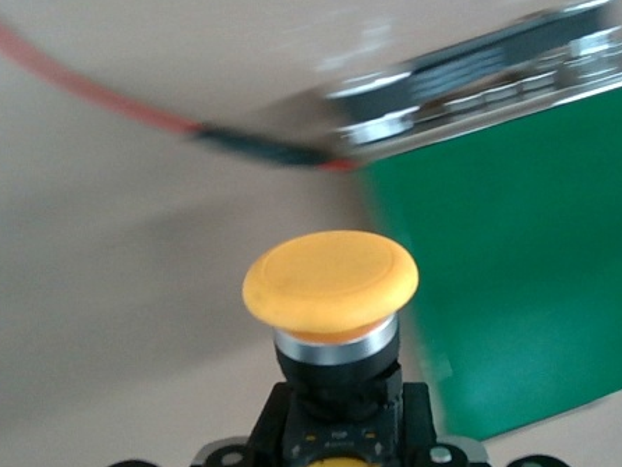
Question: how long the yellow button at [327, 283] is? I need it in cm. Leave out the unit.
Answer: 3.6

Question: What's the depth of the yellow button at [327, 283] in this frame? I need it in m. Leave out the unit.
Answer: 0.111

